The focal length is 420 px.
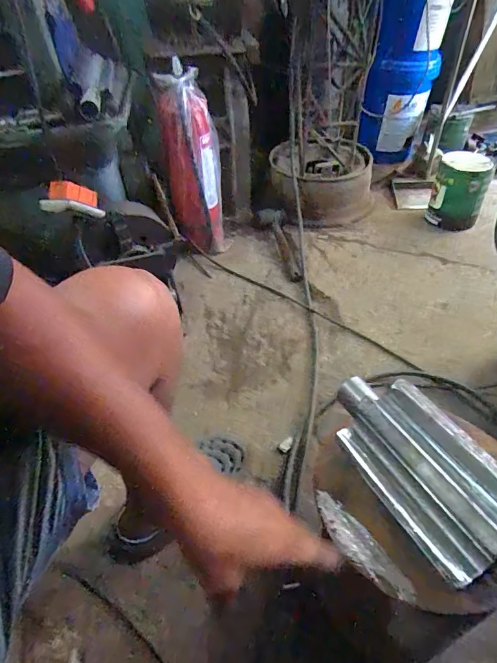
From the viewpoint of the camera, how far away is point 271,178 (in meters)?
1.545

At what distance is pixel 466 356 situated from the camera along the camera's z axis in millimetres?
1079

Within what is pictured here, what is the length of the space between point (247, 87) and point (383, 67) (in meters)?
0.726

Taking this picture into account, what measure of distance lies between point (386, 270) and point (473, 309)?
27.8 centimetres

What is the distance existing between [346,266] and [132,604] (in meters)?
1.062

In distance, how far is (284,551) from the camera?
320 mm

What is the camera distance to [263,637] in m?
0.648

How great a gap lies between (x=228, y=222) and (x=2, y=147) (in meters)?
0.713

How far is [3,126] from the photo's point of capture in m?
0.955

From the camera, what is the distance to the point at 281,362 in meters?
1.059

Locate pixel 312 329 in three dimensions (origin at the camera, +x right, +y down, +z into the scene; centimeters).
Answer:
(17.3, -0.4, 114.5)

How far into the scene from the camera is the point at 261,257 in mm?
1411

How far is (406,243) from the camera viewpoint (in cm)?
143.0

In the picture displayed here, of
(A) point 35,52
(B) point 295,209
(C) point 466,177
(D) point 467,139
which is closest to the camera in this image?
(A) point 35,52

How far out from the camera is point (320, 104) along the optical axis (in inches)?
59.19

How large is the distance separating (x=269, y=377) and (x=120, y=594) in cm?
52.8

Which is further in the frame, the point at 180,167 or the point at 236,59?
the point at 236,59

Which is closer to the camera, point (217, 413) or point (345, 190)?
point (217, 413)

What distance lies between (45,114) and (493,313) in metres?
1.227

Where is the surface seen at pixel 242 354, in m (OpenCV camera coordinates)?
(-0.014, 0.059, 1.080)

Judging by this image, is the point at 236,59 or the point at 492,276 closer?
the point at 492,276

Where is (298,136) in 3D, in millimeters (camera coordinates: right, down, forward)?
(184, -721, 1564)

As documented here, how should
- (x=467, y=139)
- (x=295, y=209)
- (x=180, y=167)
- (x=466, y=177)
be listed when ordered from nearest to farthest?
(x=180, y=167)
(x=466, y=177)
(x=295, y=209)
(x=467, y=139)
